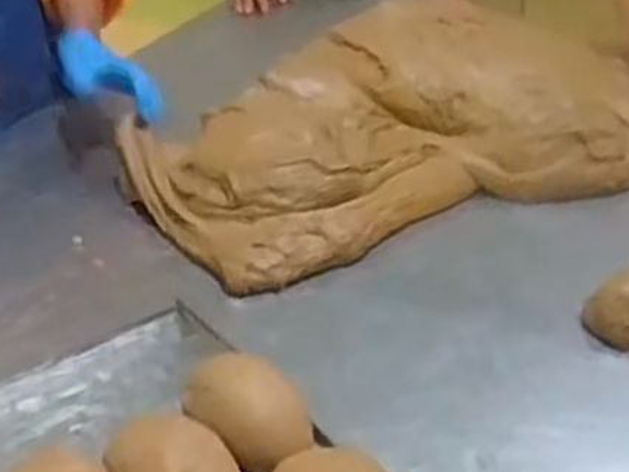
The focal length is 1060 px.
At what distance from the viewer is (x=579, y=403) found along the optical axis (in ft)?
3.258

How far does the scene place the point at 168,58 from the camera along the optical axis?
1.965 meters

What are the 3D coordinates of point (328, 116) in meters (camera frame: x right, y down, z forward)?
(0.018, -0.148, 1.317)

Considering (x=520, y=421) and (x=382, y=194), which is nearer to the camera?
(x=520, y=421)

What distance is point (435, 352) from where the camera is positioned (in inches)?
42.35

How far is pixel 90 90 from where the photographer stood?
1401mm

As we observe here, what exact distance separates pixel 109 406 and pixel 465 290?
1.276 ft

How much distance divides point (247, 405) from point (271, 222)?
0.311 meters

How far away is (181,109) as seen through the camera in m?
1.975

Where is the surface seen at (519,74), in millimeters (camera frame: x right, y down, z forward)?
(275, -216, 1397)

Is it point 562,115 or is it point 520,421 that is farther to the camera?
point 562,115

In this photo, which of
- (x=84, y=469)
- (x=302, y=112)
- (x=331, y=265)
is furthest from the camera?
(x=302, y=112)

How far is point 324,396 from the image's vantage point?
3.402ft

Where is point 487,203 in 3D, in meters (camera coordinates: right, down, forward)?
(0.215, -0.041, 1.313)

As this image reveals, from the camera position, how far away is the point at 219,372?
0.944 m

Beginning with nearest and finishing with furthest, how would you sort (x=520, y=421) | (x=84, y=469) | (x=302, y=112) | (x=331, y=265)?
(x=84, y=469) < (x=520, y=421) < (x=331, y=265) < (x=302, y=112)

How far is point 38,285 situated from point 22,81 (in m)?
0.524

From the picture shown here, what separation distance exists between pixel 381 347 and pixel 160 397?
0.222 meters

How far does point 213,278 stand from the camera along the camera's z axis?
117.4cm

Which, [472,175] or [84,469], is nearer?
[84,469]

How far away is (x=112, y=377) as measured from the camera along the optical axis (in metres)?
1.059

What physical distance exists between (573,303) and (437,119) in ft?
1.087

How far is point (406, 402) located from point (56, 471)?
1.087ft
